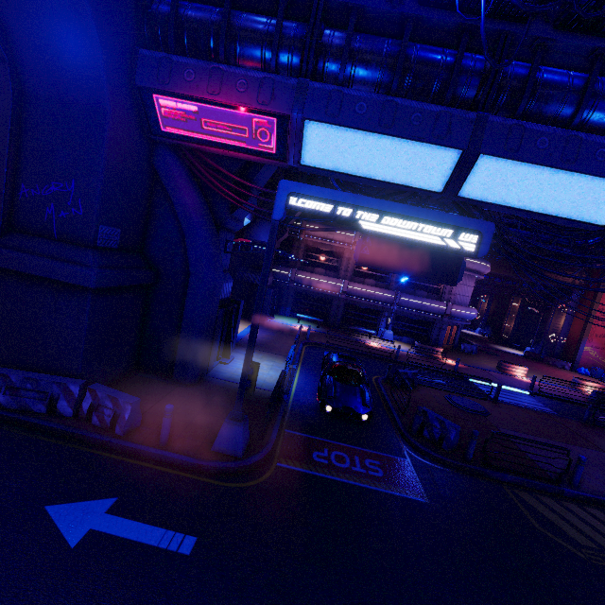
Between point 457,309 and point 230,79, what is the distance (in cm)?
2646

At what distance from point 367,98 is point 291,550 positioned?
11002mm

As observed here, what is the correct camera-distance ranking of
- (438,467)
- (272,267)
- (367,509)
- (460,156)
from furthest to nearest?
(272,267), (438,467), (460,156), (367,509)

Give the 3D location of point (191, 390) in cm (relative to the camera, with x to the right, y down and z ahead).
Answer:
(-404, 322, 1101)

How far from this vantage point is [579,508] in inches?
370

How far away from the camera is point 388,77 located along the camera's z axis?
28.0 ft

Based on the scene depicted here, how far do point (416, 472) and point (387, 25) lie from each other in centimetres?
1319

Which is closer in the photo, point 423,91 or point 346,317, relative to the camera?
point 423,91

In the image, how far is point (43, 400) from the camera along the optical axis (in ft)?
26.5

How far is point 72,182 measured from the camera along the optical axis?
863cm

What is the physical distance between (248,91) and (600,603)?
48.1 feet

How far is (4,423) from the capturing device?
25.2 feet

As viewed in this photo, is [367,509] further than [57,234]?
No

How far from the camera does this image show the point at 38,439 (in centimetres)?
741

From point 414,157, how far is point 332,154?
2425mm

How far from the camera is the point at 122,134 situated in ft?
29.4

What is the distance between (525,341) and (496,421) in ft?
119

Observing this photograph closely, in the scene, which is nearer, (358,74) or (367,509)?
(367,509)

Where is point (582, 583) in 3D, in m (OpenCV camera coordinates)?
(6.18, 6.20, 6.67)

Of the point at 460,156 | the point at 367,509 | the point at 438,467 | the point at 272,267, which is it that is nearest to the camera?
the point at 367,509

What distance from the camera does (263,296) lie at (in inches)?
309

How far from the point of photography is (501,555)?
6.95 metres

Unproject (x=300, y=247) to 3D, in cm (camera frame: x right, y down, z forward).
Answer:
(-23, -534, 2920)
